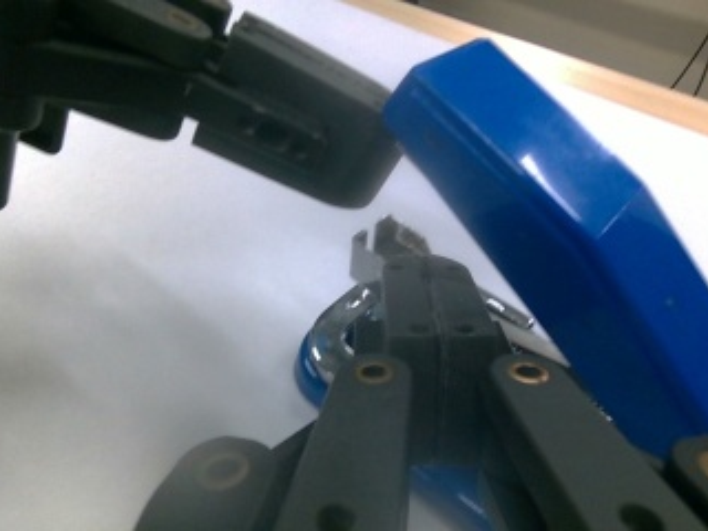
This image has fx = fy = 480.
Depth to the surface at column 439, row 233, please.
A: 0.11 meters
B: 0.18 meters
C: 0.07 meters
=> B
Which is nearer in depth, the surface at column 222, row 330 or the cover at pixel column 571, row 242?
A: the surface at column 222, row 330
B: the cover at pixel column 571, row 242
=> B
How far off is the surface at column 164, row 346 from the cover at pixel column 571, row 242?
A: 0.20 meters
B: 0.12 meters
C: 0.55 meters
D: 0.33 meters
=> B
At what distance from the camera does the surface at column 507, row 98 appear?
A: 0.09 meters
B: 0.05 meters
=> A
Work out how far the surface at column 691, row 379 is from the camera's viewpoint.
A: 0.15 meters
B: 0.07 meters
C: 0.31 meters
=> B
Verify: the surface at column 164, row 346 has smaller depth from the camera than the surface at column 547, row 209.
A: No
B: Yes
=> A
